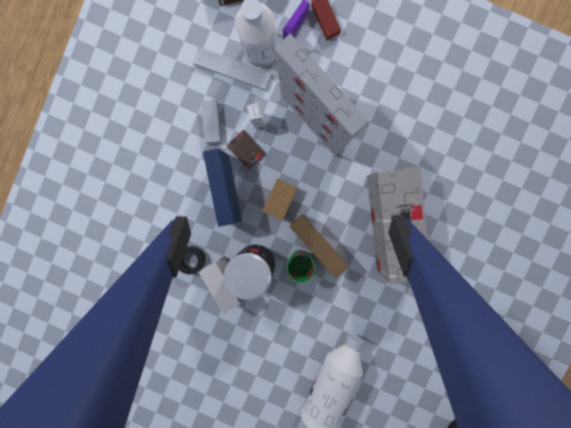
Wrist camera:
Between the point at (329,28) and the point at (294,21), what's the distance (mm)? 64
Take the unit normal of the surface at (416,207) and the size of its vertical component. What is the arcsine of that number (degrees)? 90
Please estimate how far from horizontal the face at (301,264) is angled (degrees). 0
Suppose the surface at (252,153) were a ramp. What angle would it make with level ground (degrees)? 0
